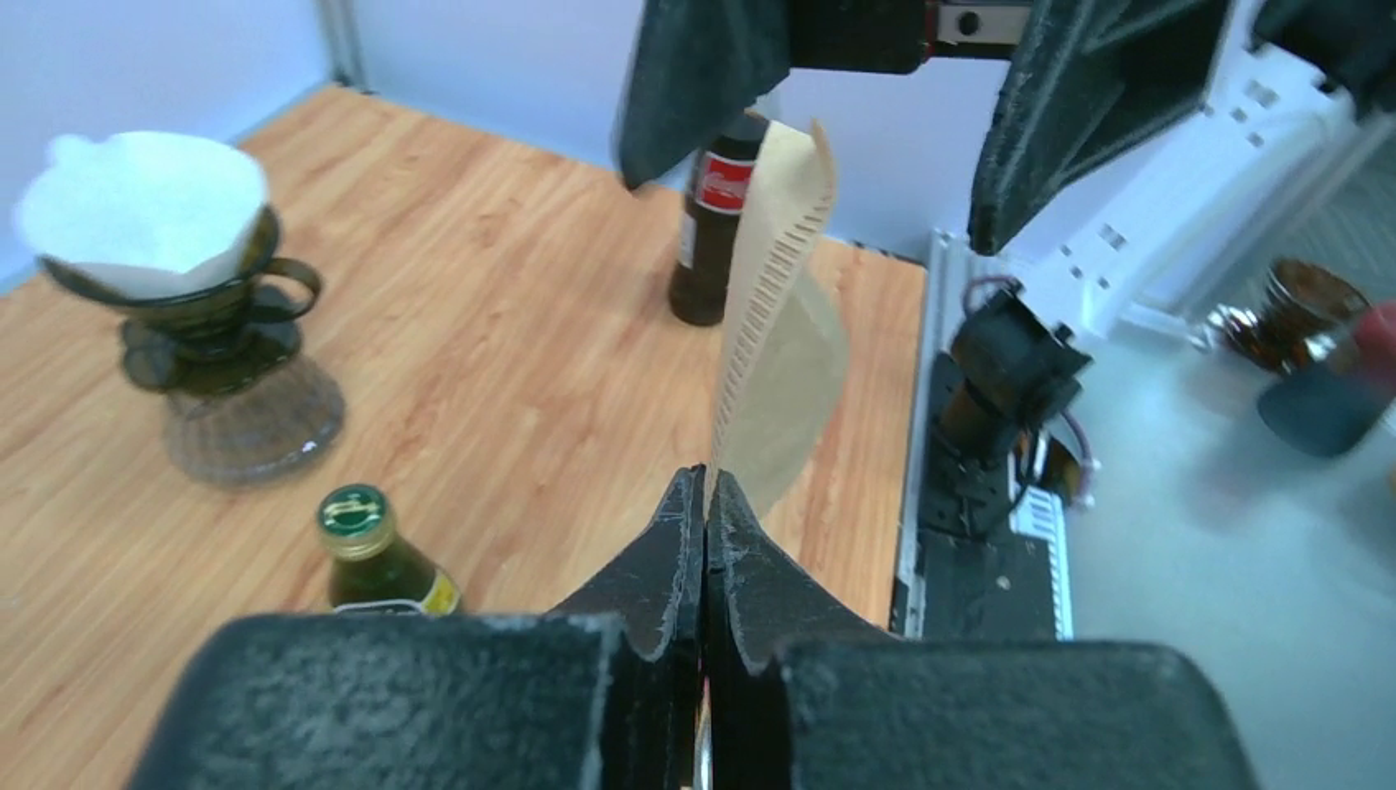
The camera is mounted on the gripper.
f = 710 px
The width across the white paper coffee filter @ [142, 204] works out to 4 inches.
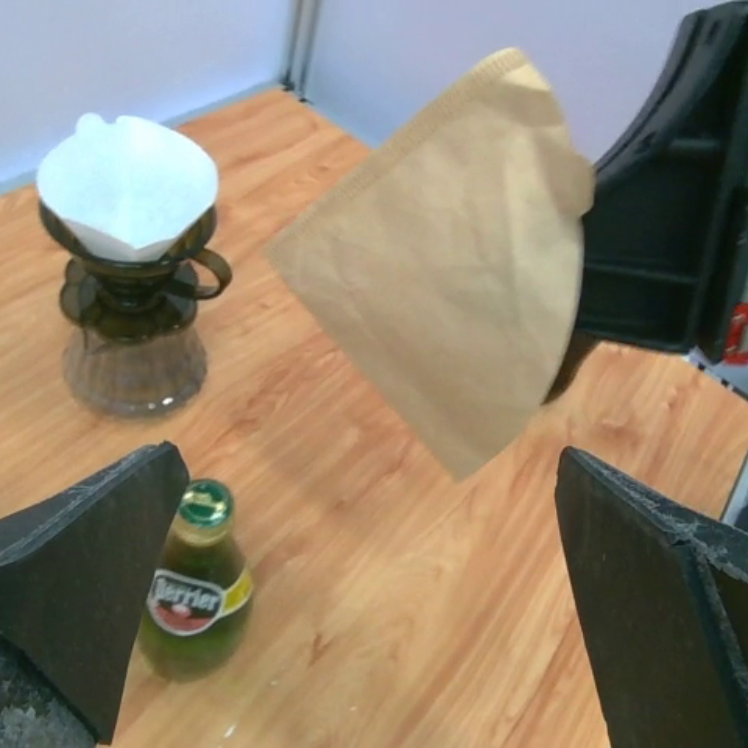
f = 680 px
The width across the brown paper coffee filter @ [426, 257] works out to 4 inches.
